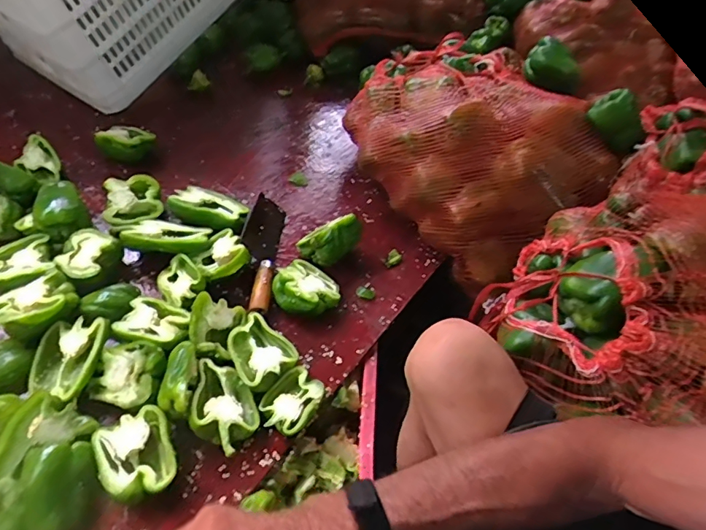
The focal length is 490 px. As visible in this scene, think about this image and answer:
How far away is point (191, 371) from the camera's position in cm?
57.4

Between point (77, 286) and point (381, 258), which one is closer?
point (77, 286)

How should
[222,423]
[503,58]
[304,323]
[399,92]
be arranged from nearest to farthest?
1. [222,423]
2. [304,323]
3. [399,92]
4. [503,58]

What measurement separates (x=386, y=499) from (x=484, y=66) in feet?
2.383

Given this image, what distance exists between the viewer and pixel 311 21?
106.9 cm

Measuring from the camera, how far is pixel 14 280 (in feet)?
2.130

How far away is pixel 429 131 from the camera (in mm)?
735

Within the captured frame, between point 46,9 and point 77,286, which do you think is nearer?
point 77,286

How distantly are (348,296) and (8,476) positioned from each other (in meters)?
0.450

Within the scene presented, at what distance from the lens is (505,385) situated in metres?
0.441

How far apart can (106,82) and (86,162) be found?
15.4cm

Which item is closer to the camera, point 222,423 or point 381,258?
point 222,423

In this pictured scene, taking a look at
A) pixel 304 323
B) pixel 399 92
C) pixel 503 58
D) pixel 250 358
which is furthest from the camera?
pixel 503 58

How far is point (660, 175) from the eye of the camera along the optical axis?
696 millimetres

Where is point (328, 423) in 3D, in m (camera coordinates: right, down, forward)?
(-0.032, 0.206, 0.635)

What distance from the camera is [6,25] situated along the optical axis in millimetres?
878

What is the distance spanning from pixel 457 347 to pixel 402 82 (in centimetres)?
51.0

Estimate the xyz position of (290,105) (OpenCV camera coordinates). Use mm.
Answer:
(-131, -334, 1024)

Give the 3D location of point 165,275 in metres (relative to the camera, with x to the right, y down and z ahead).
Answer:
(-0.266, 0.015, 0.696)

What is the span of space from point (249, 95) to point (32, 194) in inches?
17.52

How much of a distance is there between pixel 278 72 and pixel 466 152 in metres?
0.503

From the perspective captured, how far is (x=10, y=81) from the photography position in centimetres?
100.4

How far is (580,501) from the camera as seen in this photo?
361 mm
